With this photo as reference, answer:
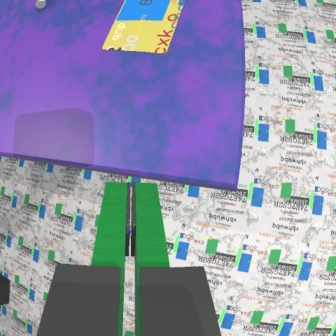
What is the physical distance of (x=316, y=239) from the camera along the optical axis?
2.626ft

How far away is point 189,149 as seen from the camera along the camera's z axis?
0.135m

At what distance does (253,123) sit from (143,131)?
0.895 metres

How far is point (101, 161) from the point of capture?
0.149m

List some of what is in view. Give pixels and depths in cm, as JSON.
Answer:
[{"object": "card", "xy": [144, 26], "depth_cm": 15.7}]

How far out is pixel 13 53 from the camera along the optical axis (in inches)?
8.01

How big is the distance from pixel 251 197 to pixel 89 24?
0.857m

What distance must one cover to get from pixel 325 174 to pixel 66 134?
97.6 cm

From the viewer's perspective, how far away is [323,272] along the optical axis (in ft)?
2.513

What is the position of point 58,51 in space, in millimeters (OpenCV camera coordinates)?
(-93, -104, 180)

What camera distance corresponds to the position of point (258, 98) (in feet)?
3.126

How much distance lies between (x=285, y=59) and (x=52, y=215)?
136.7 centimetres

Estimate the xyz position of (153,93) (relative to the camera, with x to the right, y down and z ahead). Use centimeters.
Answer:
(-0.8, -4.6, 14.6)

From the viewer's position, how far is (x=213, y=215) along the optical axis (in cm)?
93.0

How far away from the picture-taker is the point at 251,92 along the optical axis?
965 millimetres
